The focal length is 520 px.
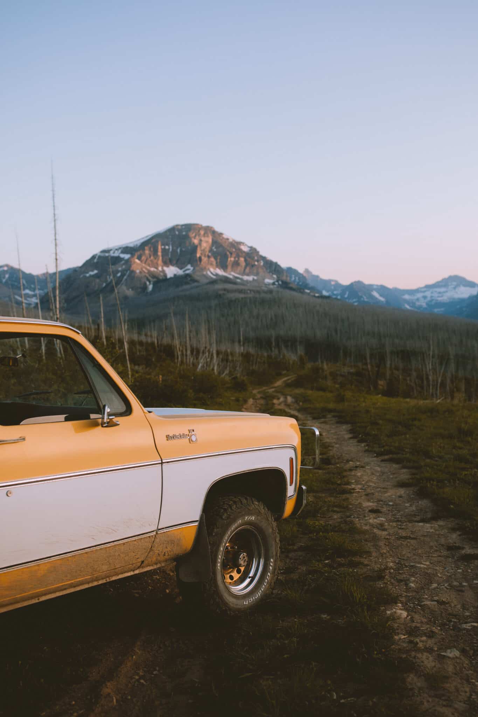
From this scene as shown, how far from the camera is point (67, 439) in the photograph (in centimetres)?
313

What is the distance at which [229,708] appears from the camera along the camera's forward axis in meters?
3.12

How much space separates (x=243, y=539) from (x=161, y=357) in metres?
51.8

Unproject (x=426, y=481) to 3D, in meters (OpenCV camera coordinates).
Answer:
(3.42, 2.25, 9.55)

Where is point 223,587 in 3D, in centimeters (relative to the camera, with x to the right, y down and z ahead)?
(-12, 181, 413)

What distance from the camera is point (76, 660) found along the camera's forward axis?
359cm

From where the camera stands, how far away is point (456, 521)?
7277 mm

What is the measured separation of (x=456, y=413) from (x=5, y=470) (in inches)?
761

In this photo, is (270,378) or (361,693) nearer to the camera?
(361,693)

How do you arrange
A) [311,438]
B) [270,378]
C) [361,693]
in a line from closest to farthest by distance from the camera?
[361,693], [311,438], [270,378]

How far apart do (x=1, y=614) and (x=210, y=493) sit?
193 cm

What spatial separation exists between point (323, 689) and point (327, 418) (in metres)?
18.1

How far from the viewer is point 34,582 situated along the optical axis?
9.77ft

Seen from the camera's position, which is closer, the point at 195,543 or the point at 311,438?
the point at 195,543

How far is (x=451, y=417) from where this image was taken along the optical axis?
60.6 ft

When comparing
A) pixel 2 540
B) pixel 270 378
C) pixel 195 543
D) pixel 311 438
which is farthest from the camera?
pixel 270 378

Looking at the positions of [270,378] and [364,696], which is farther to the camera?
[270,378]

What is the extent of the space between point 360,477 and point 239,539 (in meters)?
6.54

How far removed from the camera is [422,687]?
3344 mm

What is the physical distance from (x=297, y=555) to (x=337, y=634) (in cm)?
211

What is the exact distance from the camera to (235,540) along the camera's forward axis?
15.0 ft

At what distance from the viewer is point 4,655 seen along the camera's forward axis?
3617mm

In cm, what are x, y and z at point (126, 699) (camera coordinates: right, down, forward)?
(-70, 211, 324)
